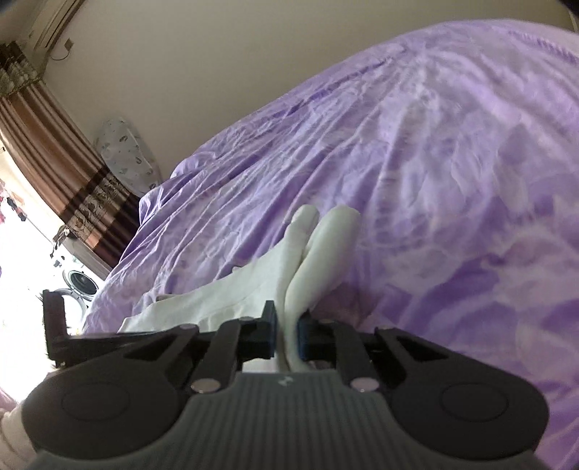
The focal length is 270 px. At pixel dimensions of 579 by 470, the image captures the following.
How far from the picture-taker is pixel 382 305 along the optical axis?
8.86 inches

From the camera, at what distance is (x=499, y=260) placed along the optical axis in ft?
0.56

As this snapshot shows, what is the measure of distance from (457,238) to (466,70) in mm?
380

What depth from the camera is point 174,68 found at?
1402mm

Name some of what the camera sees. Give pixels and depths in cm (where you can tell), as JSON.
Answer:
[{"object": "curtain", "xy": [62, 159], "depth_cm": 128.2}, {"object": "patterned cover", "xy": [126, 156], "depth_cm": 167.1}, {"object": "garment", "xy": [290, 285]}, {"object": "washing machine", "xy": [81, 282], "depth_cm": 186.4}]

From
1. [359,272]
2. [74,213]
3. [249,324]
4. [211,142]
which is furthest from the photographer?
[74,213]

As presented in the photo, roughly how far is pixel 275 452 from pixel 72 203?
186.0 cm

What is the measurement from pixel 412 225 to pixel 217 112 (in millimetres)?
1727

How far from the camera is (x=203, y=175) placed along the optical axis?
0.70m

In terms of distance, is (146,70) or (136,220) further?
(136,220)

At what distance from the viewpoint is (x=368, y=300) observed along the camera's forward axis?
0.24 metres

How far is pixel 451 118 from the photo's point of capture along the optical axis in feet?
0.98

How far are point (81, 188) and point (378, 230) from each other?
185.4 cm

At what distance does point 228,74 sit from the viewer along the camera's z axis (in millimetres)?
1454

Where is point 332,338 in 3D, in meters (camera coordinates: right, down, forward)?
(0.015, 0.033, 0.088)

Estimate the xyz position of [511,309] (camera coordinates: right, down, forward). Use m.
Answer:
(0.164, 0.048, 0.142)

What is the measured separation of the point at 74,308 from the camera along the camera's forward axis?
1928mm

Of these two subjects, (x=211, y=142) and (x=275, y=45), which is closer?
(x=211, y=142)
